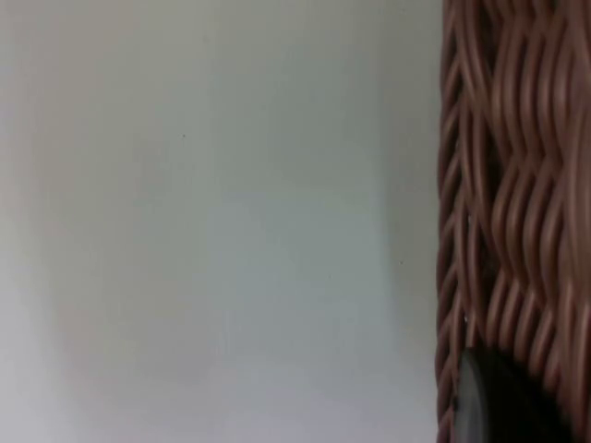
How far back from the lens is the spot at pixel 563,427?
4.3 inches
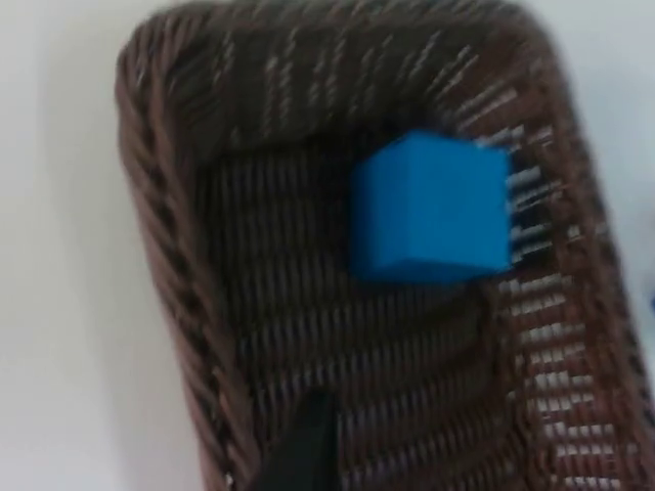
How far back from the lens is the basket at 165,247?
7.9 inches
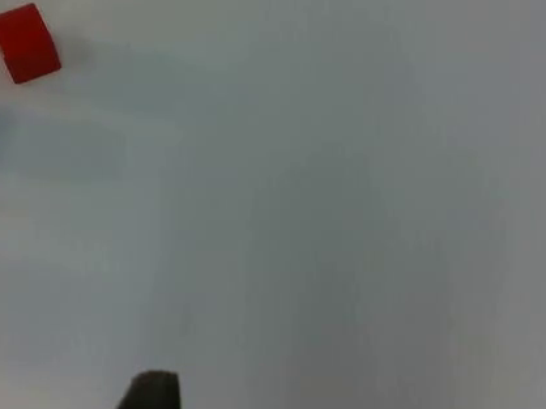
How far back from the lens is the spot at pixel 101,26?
18.7 inches
